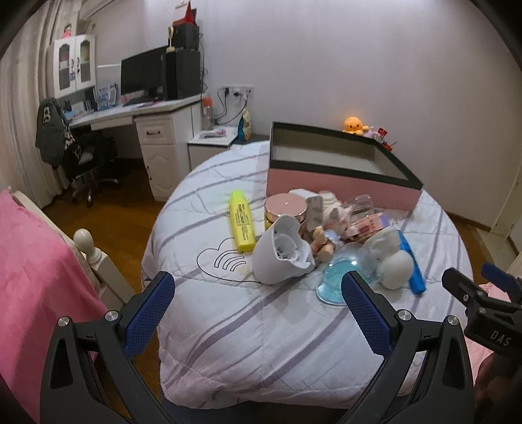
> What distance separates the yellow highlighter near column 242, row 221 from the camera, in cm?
Approximately 23.7cm.
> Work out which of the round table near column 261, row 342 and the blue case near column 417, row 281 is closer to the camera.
The round table.
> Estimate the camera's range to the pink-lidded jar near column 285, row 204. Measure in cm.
Approximately 20.8cm.
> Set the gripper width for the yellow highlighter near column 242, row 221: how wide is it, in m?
Approximately 0.028m.
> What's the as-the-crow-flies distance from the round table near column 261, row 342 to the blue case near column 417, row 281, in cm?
Approximately 19.1cm.
